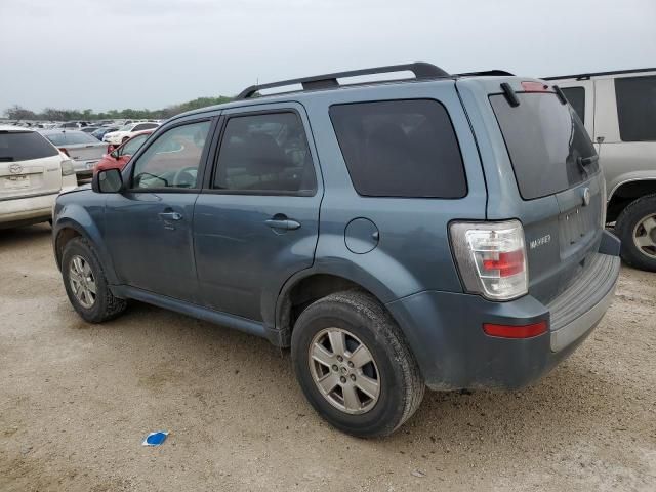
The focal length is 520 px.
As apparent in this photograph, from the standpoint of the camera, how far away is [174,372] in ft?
11.9

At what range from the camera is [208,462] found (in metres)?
2.67

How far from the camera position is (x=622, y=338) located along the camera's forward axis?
12.6ft

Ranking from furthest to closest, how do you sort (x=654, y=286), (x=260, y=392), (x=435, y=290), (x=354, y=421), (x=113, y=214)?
1. (x=654, y=286)
2. (x=113, y=214)
3. (x=260, y=392)
4. (x=354, y=421)
5. (x=435, y=290)

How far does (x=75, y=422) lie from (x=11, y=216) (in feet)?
16.4

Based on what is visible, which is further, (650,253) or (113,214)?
(650,253)

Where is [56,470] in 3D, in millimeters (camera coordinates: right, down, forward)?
(-1366, 1134, 2641)

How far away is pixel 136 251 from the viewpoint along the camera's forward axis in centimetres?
381

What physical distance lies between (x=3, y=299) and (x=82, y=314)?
1354 millimetres

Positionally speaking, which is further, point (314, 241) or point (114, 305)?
point (114, 305)

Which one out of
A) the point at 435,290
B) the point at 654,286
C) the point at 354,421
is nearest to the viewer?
the point at 435,290

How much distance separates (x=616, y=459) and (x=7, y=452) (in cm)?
313

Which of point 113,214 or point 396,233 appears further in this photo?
point 113,214

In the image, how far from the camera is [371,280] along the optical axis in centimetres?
249

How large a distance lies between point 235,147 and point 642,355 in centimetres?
307

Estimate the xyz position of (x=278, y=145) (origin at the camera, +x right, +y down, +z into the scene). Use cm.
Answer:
(-29, -58, 303)

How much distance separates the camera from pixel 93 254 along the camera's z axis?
4250 millimetres

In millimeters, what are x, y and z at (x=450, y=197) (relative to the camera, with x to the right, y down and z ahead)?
(542, -215, 2316)

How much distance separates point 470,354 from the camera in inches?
92.0

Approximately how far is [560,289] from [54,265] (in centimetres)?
589

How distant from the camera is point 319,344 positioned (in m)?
2.82

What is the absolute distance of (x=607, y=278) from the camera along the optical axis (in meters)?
2.93

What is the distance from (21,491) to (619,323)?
4.12 metres
